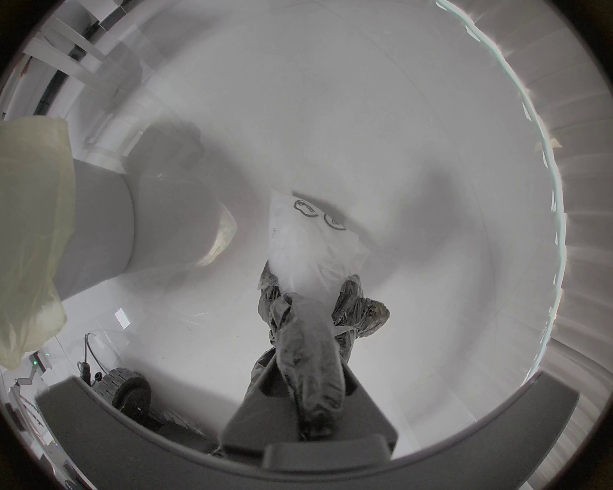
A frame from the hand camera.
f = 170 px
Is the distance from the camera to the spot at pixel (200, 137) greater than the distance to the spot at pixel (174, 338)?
no
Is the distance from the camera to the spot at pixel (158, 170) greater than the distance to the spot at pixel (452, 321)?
no
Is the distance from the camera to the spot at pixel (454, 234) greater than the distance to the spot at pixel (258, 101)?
yes
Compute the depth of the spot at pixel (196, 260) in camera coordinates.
19.6 centimetres
